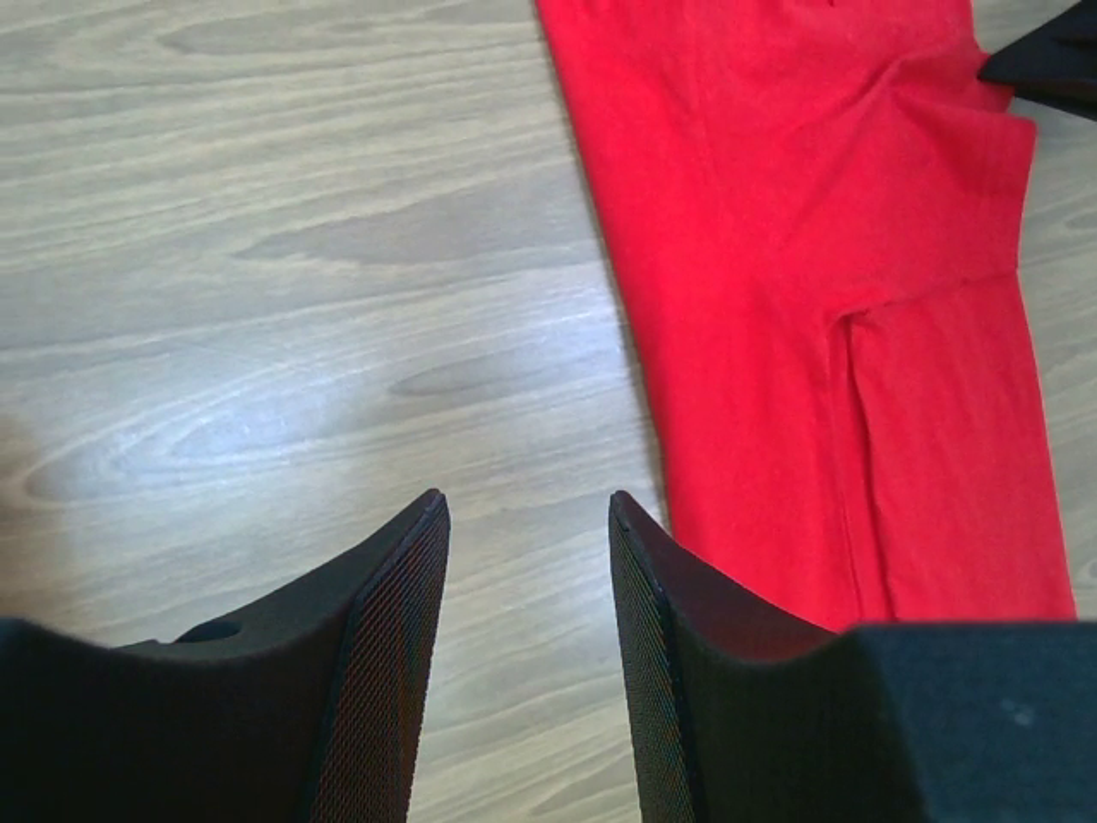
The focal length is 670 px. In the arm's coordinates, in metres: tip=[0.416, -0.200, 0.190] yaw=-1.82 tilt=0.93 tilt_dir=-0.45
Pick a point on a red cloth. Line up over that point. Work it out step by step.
Red cloth: at (806, 163)
Going straight down, the gripper lands at: (448, 470)
Error right in the picture ≈ 0.184 m
Error up in the picture ≈ 0.157 m
Picture right, in the arm's axes = (cos(yaw), sin(yaw)) = (cos(-1.82), sin(-1.82)) = (-0.247, -0.969)
Picture up, in the arm's axes = (-sin(yaw), cos(yaw)) = (0.969, -0.247)
Move = error right · picture right + error up · picture up = 0.184 · (-0.247, -0.969) + 0.157 · (0.969, -0.247) = (0.107, -0.217) m
Goal = tip + move = (0.416, -0.200) + (0.107, -0.217) = (0.523, -0.417) m
Length of the move = √(0.107² + (-0.217)²) = 0.242 m
Already lined up (within 0.02 m)? 0.242 ≥ 0.02, so no
